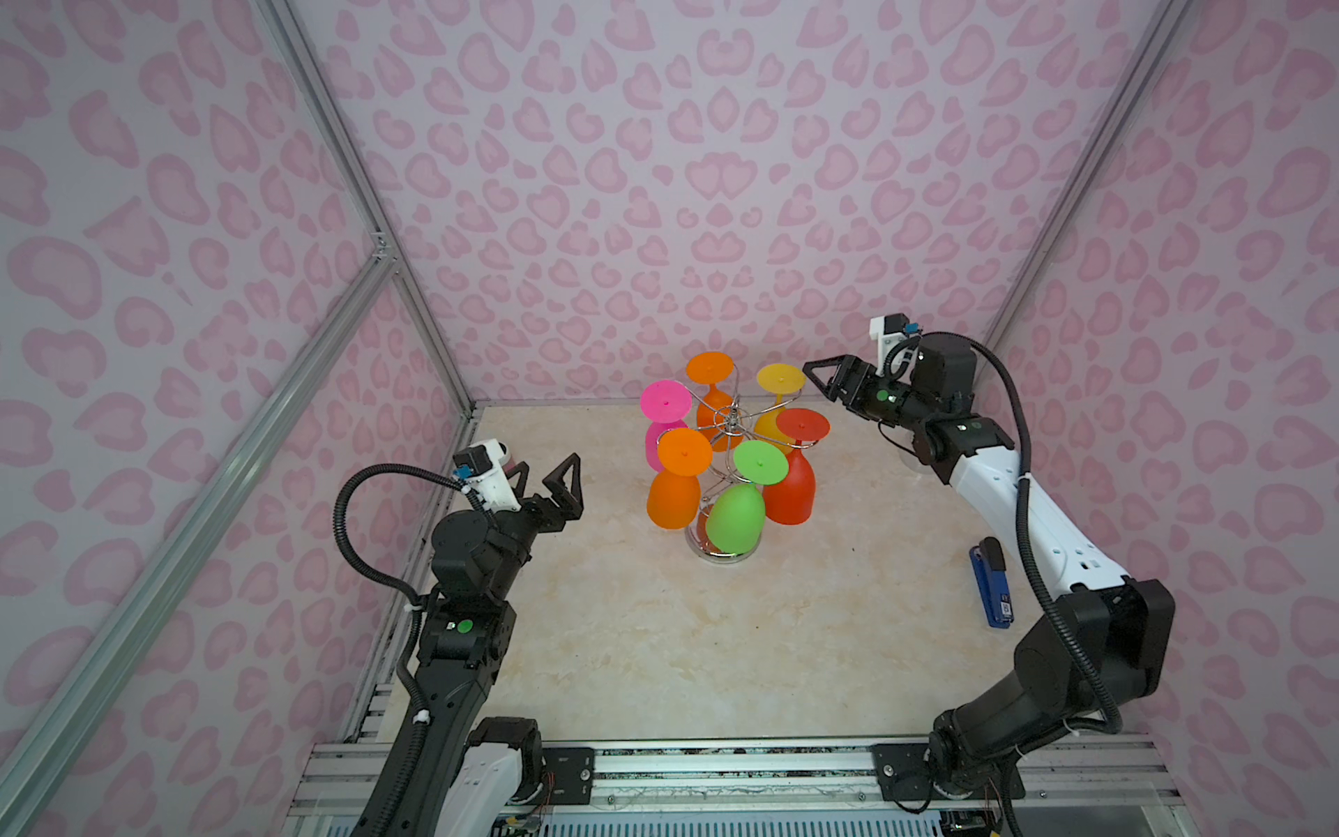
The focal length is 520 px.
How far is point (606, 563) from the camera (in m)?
0.982
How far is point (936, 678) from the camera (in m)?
0.838
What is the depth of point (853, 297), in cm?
105.9
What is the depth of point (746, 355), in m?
1.163
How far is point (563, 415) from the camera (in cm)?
121.6
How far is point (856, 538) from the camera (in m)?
1.005
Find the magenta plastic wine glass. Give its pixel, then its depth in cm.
(665, 404), 76.7 cm
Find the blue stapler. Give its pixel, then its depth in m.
(986, 557), 0.926 m
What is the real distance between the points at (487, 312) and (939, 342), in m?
0.855
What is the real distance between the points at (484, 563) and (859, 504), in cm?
75.3
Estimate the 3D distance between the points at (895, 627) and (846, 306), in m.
0.625
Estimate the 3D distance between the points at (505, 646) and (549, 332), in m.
0.720
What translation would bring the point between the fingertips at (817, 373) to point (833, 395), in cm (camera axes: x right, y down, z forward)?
0.0, 4.1, -8.6
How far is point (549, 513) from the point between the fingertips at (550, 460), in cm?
10.4
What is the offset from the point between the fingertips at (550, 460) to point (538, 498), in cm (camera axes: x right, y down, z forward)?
1.1, 4.2, -9.8
